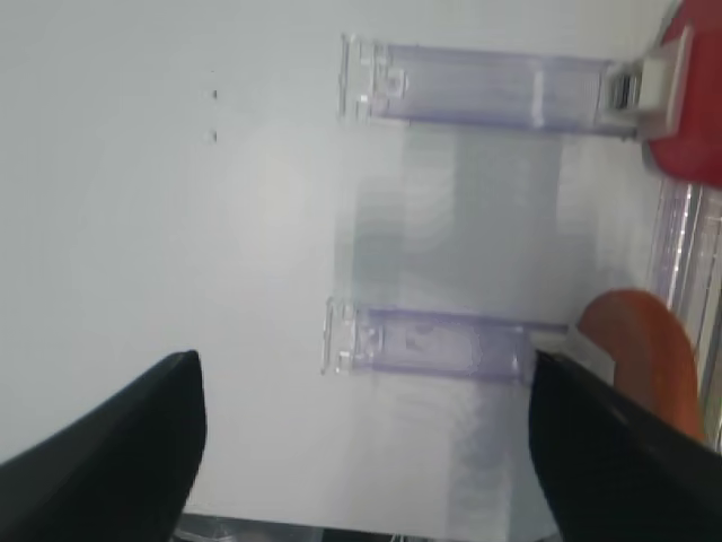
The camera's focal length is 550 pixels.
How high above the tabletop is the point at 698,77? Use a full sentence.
Measured up from the tabletop, the point at 698,77 is at 0.052 metres.

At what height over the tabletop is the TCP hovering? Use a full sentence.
The tool tip's height over the tabletop is 0.169 metres.

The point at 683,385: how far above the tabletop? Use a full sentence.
Relative to the tabletop, the height of the point at 683,385 is 0.094 metres.

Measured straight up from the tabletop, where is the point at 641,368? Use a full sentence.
Relative to the tabletop, the height of the point at 641,368 is 0.078 metres.

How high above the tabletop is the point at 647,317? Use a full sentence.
The point at 647,317 is 0.069 metres above the tabletop.

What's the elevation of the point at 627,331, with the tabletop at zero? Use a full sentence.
The point at 627,331 is 0.061 metres above the tabletop.

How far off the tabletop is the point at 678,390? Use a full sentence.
Relative to the tabletop, the height of the point at 678,390 is 0.094 metres.

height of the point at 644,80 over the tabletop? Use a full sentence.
Measured up from the tabletop, the point at 644,80 is at 0.041 metres.

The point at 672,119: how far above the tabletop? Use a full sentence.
Relative to the tabletop, the height of the point at 672,119 is 0.044 metres.

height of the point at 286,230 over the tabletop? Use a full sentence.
The point at 286,230 is 0.000 metres above the tabletop.

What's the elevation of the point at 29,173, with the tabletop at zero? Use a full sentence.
Relative to the tabletop, the height of the point at 29,173 is 0.000 metres.

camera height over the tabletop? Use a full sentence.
The lens's height over the tabletop is 0.284 metres.

